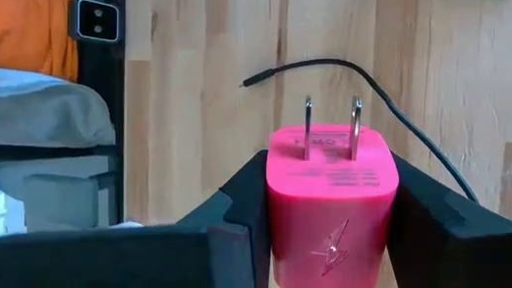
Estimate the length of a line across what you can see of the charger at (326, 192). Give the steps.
True span ≈ 3.0 cm
Endpoints: (268, 192), (395, 192)
Span in the image = 395 − 268 = 127 px
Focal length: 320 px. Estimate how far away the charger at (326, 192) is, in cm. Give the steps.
Distance from the camera = focal length × true span ÷ span in the image = 320 × 3.0 ÷ 127 = 7.6 cm
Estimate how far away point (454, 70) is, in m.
0.21
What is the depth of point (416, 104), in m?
0.22
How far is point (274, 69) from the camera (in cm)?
27.7
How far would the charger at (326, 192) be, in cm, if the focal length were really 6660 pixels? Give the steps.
Distance from the camera = focal length × true span ÷ span in the image = 6660 × 3.0 ÷ 127 = 157.3 cm
